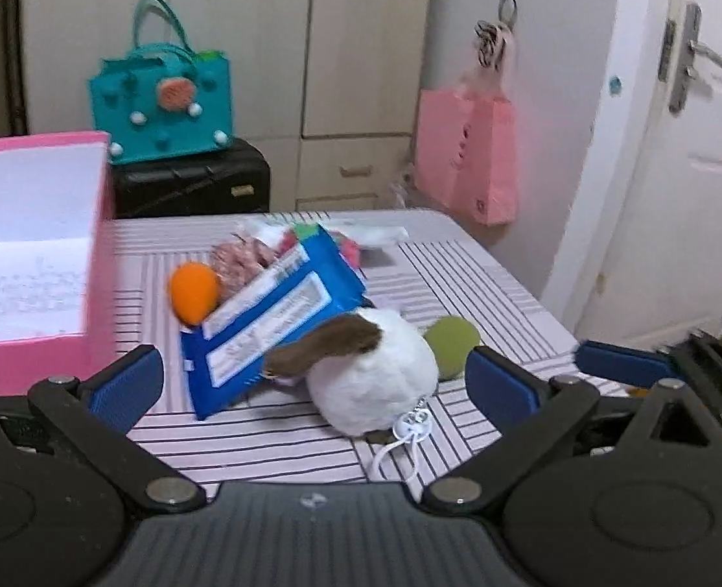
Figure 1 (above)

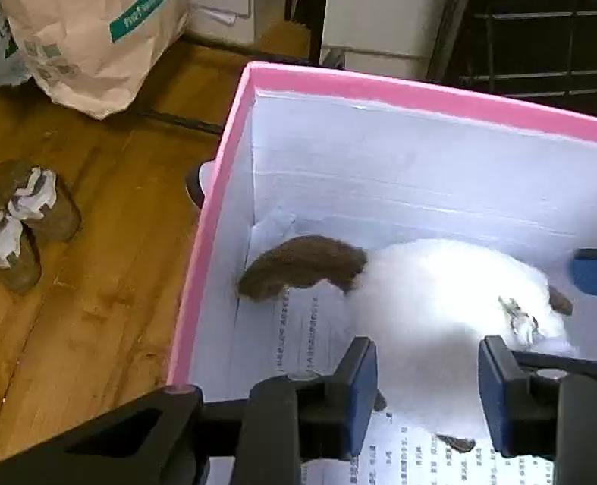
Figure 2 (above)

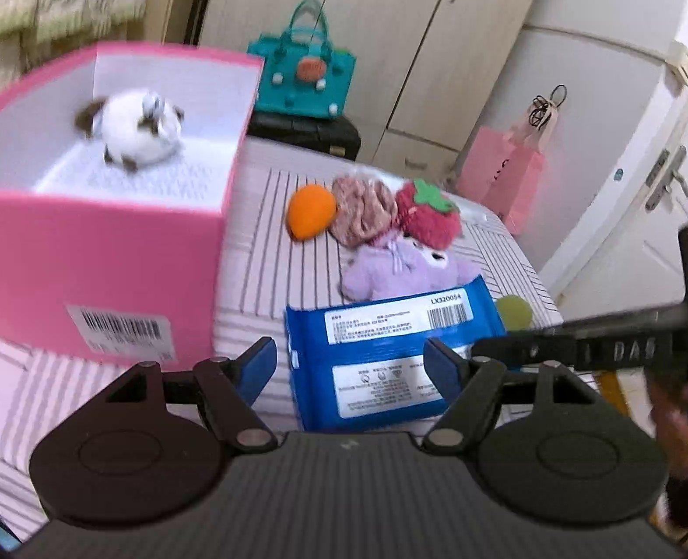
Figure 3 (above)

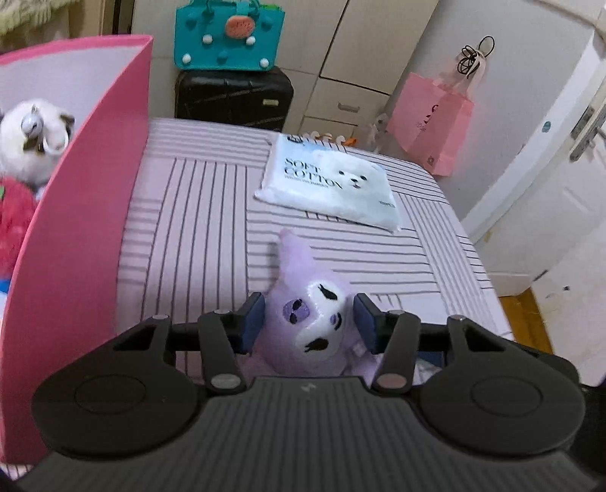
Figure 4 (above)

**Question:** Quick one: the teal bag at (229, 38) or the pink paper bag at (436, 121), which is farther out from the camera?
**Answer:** the pink paper bag

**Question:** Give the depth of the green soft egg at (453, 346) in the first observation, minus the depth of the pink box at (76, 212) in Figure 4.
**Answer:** 244 mm

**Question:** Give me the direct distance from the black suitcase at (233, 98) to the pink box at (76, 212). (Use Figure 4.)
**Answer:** 759 mm

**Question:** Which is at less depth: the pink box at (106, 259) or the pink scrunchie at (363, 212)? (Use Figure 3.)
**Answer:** the pink box

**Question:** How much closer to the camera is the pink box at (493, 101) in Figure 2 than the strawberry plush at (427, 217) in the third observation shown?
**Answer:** 69 mm

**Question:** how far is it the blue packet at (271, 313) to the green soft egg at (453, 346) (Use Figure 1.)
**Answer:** 127 mm

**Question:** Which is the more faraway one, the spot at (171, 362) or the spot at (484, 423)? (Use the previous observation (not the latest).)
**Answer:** the spot at (171, 362)

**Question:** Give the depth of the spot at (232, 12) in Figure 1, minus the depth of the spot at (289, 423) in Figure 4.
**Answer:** 931 mm

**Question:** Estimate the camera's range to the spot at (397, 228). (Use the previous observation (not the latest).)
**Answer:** 262 mm

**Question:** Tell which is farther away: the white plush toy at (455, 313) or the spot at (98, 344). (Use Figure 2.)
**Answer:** the spot at (98, 344)

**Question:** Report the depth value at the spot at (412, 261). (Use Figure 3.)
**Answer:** 244 mm

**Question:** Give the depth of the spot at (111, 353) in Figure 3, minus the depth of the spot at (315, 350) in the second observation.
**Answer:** -112 mm

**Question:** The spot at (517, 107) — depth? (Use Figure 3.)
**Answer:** 921 mm

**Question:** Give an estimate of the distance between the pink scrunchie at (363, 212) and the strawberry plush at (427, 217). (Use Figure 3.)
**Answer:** 54 mm

